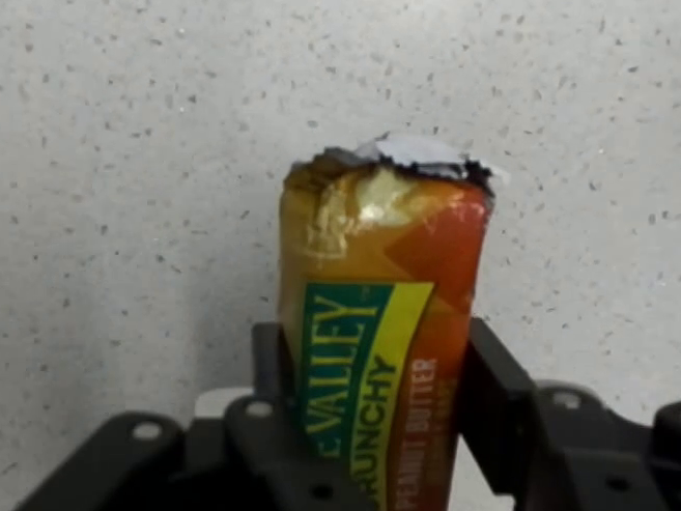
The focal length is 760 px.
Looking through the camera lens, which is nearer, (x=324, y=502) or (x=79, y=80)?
(x=324, y=502)

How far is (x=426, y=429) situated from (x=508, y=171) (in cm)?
12.1

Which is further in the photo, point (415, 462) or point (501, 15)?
point (501, 15)

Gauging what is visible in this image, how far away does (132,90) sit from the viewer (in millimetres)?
224

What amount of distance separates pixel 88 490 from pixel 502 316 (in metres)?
0.188

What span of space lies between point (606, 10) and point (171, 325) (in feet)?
0.541

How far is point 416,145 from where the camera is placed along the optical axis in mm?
145

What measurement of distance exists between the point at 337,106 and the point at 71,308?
0.107 m

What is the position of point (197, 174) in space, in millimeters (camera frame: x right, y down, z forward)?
(-45, -25, 234)

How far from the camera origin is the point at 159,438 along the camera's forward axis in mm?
113

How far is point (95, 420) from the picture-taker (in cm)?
25.0

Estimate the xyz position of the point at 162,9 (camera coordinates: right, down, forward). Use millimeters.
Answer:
(-52, -72, 219)

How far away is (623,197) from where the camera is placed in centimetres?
26.0

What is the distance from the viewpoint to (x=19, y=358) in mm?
239

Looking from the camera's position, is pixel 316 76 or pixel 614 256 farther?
pixel 614 256

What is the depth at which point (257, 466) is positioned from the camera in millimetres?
105

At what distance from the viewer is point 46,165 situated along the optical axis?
0.225 metres
